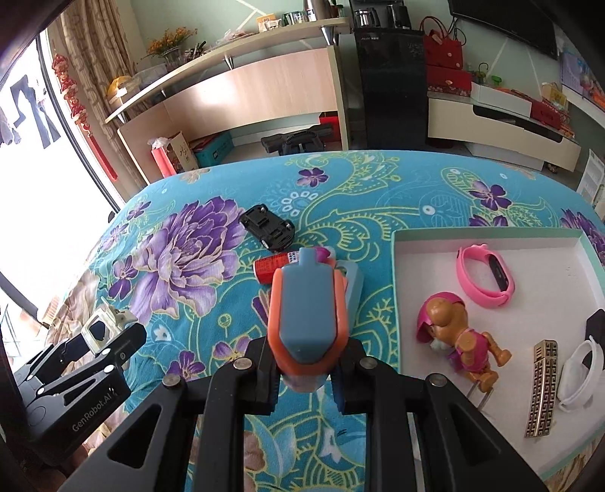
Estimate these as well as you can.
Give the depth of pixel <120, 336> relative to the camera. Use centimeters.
about 12.2 cm
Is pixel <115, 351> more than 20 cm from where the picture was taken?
no
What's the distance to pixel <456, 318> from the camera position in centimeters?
about 12.0 cm
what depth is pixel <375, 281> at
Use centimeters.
about 19.6 cm
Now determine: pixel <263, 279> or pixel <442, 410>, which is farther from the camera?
pixel <263, 279>
